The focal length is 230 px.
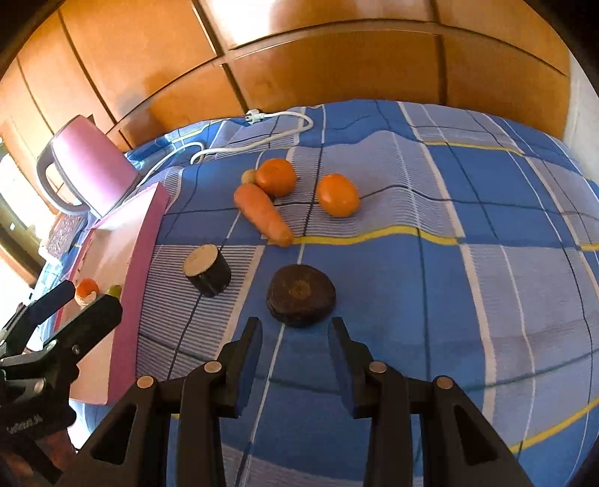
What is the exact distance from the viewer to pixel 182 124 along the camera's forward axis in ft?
1.383

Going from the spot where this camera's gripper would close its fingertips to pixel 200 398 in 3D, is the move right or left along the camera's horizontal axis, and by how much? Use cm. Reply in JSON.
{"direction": "left", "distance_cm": 3.1}

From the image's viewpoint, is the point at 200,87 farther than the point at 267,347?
Yes

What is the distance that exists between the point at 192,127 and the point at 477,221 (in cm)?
53.8

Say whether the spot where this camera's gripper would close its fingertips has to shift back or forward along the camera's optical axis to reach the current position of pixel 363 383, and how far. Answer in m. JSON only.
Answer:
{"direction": "back", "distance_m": 0.058}

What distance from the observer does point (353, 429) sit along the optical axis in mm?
95

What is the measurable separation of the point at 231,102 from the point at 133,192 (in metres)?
0.271

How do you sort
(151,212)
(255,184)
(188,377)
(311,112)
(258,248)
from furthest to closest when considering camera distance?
(311,112)
(151,212)
(255,184)
(258,248)
(188,377)

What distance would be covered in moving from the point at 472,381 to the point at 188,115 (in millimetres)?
606

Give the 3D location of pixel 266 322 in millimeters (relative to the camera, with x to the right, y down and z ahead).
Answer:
(-19, 42, 151)

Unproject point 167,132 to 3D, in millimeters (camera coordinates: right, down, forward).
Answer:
(-311, -319, 439)

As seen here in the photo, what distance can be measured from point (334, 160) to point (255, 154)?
107 mm

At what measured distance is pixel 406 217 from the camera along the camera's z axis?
0.543ft

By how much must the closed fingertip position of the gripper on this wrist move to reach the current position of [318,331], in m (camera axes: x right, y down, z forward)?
(0.014, 0.007, 0.009)

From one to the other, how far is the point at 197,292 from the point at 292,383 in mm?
113

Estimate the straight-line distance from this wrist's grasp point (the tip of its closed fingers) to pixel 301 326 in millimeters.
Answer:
9

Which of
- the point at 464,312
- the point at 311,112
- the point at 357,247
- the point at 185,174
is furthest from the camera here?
the point at 311,112

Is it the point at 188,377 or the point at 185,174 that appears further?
the point at 185,174

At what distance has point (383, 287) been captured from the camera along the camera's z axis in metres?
0.141

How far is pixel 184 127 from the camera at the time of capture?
1.372 ft

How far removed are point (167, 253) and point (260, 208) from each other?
0.396ft

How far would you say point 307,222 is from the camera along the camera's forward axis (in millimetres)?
196

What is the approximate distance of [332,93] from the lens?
33.6 centimetres

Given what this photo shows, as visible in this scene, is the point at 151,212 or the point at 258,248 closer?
the point at 258,248

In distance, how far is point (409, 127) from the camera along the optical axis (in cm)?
24.3

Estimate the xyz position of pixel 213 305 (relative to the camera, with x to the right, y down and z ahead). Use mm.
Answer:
(-64, 35, 172)

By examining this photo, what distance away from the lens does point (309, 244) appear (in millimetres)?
181
